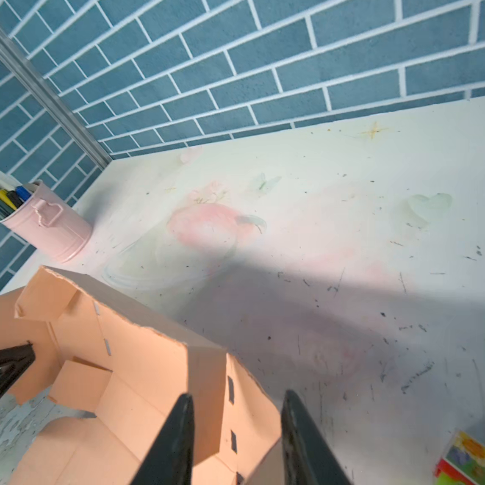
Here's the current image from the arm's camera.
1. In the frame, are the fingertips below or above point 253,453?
The fingertips appear above point 253,453 in the frame.
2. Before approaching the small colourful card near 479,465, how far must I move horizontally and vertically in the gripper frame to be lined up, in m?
Go 0.121 metres right and 0.065 metres down.
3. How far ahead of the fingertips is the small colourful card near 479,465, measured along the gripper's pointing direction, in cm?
Close to 1.6 centimetres.
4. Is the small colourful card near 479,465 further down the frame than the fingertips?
Yes.
